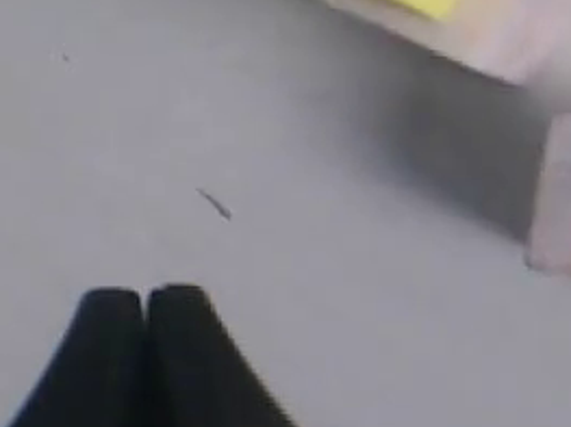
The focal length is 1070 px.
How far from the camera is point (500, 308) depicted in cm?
30.8

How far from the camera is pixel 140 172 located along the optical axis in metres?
0.350

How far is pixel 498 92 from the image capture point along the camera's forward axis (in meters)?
0.306

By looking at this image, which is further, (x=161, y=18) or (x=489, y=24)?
(x=161, y=18)

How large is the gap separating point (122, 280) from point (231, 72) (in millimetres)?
78

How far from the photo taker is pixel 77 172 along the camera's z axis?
35.9 centimetres

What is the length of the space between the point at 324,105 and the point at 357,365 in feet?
0.249

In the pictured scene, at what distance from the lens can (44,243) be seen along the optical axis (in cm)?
36.5

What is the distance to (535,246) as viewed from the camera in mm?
264

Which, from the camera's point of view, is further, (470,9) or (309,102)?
(309,102)

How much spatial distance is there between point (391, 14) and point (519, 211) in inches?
3.60

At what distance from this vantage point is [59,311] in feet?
1.189

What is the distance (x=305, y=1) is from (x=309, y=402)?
119 millimetres

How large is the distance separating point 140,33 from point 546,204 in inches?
5.83

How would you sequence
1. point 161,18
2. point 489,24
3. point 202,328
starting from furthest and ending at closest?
point 161,18
point 489,24
point 202,328

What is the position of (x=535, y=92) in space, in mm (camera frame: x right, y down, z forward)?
(67, -34, 302)

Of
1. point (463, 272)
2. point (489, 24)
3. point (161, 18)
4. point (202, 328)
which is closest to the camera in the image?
point (202, 328)

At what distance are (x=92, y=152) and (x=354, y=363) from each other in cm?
10.9

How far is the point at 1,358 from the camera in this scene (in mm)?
372

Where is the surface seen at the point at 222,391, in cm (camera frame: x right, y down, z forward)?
(-0.6, 1.5, 9.5)

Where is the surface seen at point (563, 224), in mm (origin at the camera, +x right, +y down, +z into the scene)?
(63, 2, 262)

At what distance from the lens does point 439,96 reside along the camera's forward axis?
0.312 m
